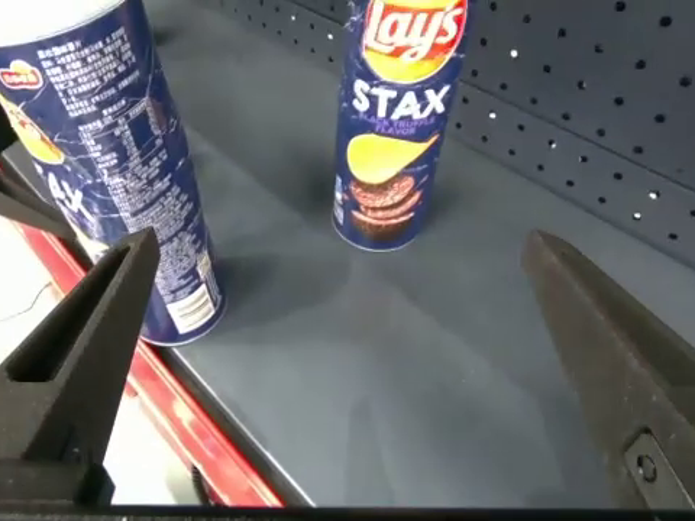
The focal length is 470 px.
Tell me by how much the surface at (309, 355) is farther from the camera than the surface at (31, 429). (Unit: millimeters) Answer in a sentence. From the viewpoint, the surface at (309, 355) is farther than the surface at (31, 429) by approximately 218 millimeters.
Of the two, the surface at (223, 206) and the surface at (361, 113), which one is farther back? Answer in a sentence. Between the surface at (223, 206) and the surface at (361, 113), the greater distance from the camera belongs to the surface at (223, 206).
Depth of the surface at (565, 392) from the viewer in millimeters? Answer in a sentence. The camera sees the surface at (565, 392) at a depth of 277 millimeters.
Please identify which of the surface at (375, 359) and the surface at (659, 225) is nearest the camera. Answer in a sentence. Between the surface at (375, 359) and the surface at (659, 225), the one that comes first in depth is the surface at (375, 359).
